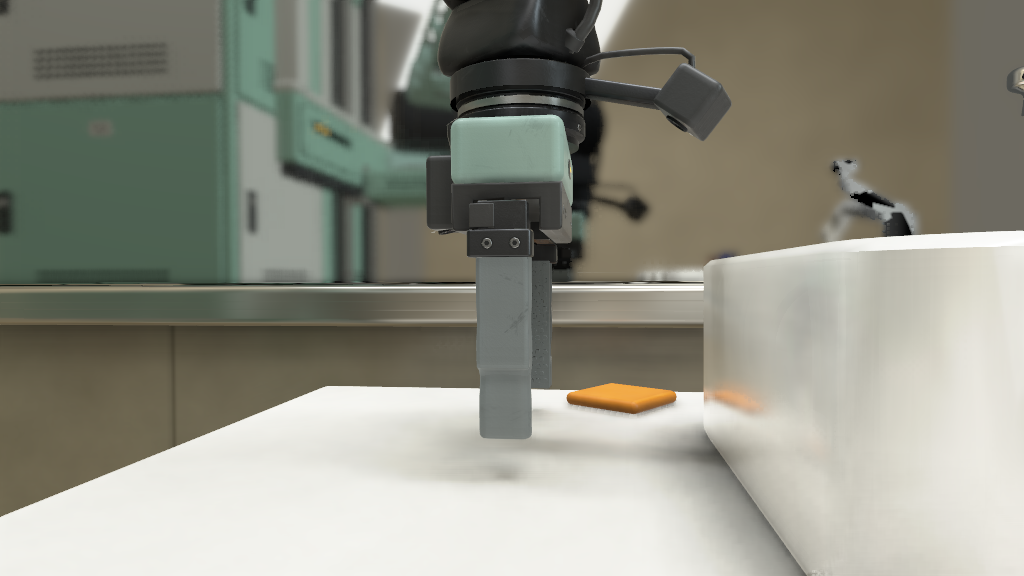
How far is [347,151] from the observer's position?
545 millimetres

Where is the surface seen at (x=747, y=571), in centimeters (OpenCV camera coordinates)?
(6.4, 7.7, 17.4)

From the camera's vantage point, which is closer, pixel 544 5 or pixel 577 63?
pixel 544 5

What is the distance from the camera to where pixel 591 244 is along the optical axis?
520 mm

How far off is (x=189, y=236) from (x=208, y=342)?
0.101 metres

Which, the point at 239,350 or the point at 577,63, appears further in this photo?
the point at 239,350

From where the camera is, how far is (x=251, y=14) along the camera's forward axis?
0.554 m

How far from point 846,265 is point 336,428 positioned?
27.4 cm

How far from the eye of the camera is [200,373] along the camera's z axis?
60.0 centimetres

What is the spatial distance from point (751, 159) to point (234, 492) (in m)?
0.430

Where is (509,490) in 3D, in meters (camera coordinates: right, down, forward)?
(-0.001, 0.076, 0.242)

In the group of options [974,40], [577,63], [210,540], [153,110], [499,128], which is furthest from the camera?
[153,110]

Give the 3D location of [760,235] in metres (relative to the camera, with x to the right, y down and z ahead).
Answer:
(0.194, -0.041, 0.503)

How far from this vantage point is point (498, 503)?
228 millimetres

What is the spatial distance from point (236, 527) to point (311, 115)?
0.417 m

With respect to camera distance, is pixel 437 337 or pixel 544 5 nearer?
pixel 544 5

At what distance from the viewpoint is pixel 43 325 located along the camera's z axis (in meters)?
0.620

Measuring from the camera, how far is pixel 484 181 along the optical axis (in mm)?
269

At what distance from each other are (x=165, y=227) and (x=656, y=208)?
1.390 feet

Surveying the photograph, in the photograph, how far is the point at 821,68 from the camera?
0.496 meters

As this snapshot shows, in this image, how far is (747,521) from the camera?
0.689 feet

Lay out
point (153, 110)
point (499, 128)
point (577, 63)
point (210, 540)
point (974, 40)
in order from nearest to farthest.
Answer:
point (210, 540)
point (499, 128)
point (577, 63)
point (974, 40)
point (153, 110)

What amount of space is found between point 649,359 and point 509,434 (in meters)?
0.313
